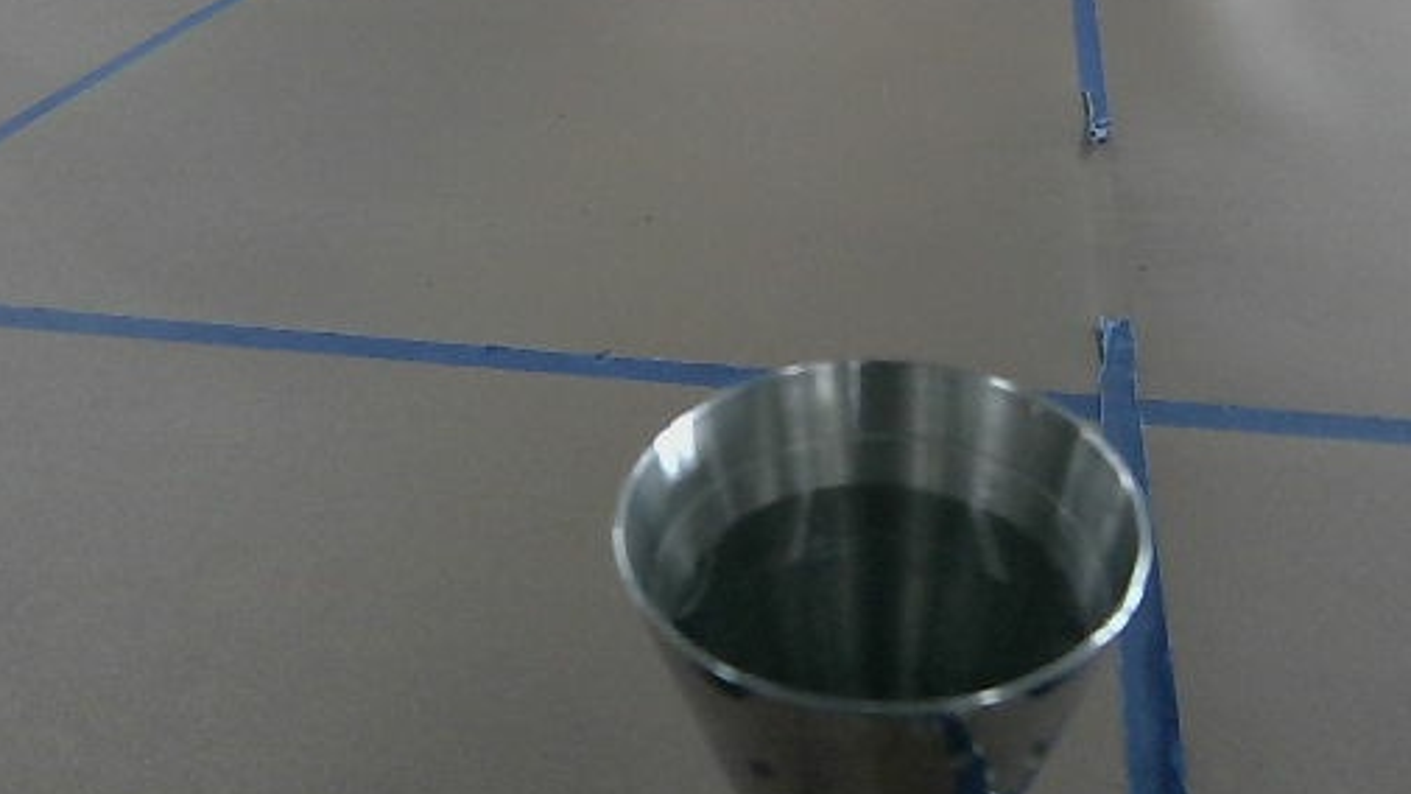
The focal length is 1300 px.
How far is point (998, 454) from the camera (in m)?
0.13
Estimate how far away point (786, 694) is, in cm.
10.1
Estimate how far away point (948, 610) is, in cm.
13.8
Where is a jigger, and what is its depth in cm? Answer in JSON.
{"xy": [884, 560], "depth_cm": 13.9}
